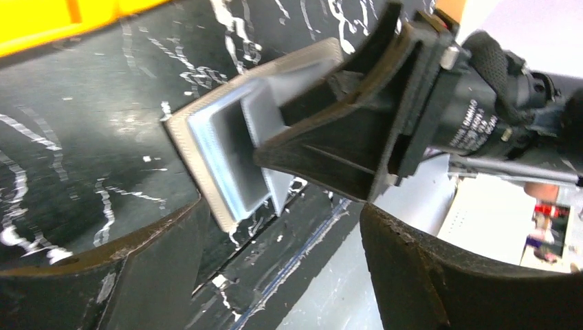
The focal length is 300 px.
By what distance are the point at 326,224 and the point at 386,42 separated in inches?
8.88

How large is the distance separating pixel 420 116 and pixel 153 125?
0.156 m

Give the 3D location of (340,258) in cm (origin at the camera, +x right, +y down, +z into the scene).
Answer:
(7.5, 12.4, 40.6)

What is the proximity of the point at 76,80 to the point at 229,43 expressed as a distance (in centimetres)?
10.1

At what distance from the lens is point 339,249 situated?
1.307 ft

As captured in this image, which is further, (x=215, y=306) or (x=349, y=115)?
(x=215, y=306)

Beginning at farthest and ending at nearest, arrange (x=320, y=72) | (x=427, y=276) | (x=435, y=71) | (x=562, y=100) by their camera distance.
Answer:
(x=320, y=72) > (x=562, y=100) > (x=435, y=71) > (x=427, y=276)

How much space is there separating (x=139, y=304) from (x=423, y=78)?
0.141m

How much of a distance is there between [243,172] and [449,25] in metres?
0.162

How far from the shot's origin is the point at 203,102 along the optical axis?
0.203m

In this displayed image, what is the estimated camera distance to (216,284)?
25.3cm

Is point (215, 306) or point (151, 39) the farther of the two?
point (215, 306)

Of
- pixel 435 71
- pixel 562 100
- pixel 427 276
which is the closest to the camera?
pixel 427 276

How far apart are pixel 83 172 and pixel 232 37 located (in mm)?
132

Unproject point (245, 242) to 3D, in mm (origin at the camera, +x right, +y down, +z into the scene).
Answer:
(-37, 66, 265)

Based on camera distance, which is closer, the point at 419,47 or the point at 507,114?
the point at 419,47

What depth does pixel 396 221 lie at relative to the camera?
4.28 inches

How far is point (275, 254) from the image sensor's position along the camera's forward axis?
0.304 meters

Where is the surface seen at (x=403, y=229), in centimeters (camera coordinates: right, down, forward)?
(4.0, 2.1, 10.1)

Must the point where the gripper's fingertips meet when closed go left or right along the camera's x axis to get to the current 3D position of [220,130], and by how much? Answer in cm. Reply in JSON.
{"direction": "left", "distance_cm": 4.4}

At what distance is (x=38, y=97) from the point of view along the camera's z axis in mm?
141

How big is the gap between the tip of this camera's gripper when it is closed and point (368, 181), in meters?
0.062

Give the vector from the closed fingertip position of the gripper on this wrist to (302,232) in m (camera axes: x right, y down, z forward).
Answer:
(0.020, 0.054, 0.182)

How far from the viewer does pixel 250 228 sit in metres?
0.266

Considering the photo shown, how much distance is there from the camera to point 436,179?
2.271ft

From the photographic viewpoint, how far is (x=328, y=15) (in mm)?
289

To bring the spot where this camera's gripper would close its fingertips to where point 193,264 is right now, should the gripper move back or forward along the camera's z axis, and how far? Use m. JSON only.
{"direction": "back", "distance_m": 0.025}
